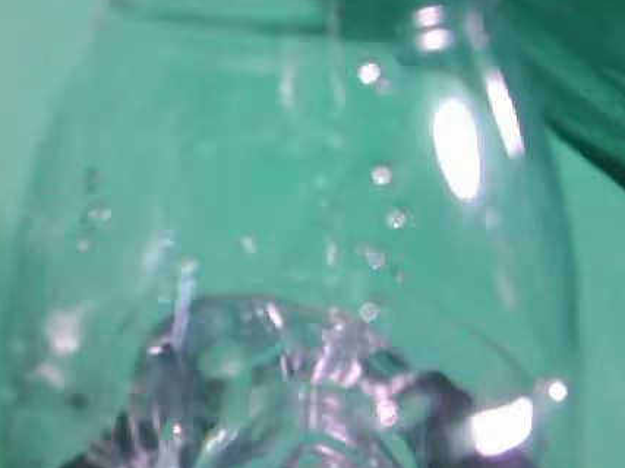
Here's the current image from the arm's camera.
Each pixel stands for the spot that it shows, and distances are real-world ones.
The direct distance between the point at column 534, row 261 and the point at column 70, row 114 works out to 24.1 centimetres.
Looking through the camera, the point at column 34, row 132 is about 31.5 centimetres away.
The distance from the camera to the point at column 534, row 261 is 37.6 centimetres.
The range from the camera to the point at column 597, row 167 is 43.5 centimetres.
Measured in 3D, the distance from the point at column 34, row 132 to the point at column 597, row 167 is 31.8 centimetres.
